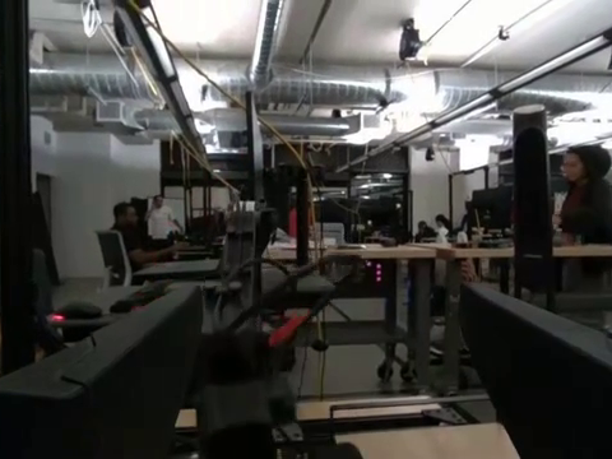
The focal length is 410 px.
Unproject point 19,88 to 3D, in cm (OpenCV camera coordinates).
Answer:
(-44.0, -21.7, 61.8)

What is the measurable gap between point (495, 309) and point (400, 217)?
5.749 metres

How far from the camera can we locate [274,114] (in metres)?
5.563

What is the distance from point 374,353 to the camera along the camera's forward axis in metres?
3.613

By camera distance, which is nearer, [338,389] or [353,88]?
[338,389]

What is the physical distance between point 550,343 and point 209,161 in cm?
569.8

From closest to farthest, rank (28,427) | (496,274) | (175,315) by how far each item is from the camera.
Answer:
(28,427) → (175,315) → (496,274)

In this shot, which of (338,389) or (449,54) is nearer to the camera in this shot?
(338,389)

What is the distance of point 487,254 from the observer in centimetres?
250.8

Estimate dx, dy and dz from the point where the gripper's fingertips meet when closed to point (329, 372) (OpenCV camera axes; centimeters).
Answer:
(17.1, 107.2, 305.4)

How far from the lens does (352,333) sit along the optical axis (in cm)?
292.2

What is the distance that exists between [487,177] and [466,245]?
3.419 m

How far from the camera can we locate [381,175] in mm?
5786

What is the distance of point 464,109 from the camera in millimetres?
5014

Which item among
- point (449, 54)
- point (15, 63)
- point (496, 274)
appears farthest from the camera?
point (449, 54)

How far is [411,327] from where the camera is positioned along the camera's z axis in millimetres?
2783

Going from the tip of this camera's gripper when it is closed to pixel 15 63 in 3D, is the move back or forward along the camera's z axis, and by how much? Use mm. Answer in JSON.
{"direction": "forward", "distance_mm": 506}

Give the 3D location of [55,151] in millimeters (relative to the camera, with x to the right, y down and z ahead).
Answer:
(-3378, -1057, 5446)

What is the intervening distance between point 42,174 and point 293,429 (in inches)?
233.75

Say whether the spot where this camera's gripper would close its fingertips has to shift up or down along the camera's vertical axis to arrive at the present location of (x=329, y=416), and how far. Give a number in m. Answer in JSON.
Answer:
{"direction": "down", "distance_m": 0.342}

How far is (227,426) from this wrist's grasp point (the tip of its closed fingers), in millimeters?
254

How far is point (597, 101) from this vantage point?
16.613ft

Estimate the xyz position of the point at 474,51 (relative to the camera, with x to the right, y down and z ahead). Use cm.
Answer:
(183.8, -193.9, 457.7)

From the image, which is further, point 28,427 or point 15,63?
point 15,63

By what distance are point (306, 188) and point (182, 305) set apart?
144.5cm

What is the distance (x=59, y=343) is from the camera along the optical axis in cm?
66.0

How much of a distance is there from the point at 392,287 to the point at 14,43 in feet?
9.168
